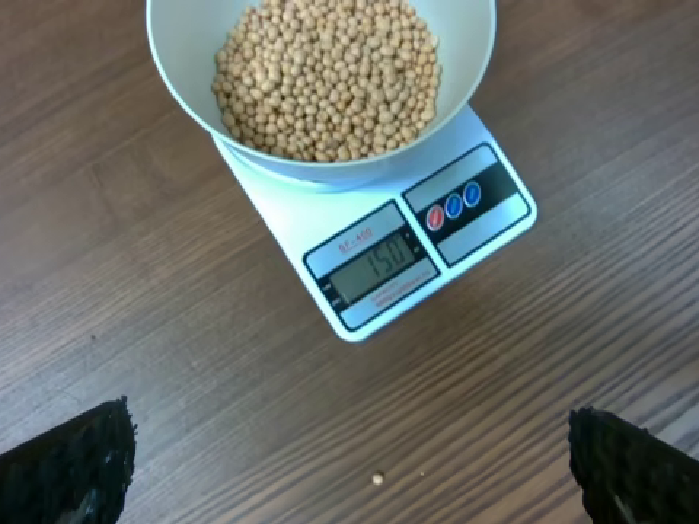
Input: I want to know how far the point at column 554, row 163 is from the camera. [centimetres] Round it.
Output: ~32 centimetres.
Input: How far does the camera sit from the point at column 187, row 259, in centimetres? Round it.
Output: ~31 centimetres.
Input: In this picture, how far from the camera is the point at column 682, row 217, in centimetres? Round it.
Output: ~32 centimetres.
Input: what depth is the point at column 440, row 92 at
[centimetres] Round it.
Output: ~26 centimetres.
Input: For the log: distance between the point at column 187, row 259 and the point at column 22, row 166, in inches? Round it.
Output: ~5 inches.
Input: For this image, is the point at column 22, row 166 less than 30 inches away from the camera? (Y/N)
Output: Y.
